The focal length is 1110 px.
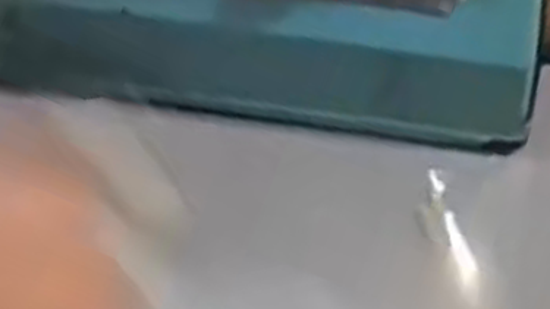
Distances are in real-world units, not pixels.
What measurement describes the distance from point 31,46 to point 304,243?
165mm

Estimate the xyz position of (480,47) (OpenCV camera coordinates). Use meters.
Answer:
(0.097, -0.051, 0.522)

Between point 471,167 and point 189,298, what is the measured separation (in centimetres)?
16.3

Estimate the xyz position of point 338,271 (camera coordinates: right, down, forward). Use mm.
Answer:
(29, 53, 506)

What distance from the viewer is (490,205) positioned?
540 mm

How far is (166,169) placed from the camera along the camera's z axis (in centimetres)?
49.6

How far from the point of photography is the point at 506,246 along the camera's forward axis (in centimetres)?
52.8

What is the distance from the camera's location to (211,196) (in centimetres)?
49.9

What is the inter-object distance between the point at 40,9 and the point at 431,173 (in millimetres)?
207

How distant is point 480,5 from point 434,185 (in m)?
0.091

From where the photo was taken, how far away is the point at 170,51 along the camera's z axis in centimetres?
53.4

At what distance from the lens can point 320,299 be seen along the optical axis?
0.497 m

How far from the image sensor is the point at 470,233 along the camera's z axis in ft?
1.742

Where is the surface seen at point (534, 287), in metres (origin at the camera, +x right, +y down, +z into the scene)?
(0.121, 0.062, 0.515)

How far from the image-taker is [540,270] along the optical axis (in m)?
0.520

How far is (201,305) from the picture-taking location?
478 mm

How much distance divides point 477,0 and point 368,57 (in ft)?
0.191

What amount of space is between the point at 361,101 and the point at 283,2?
2.43 inches
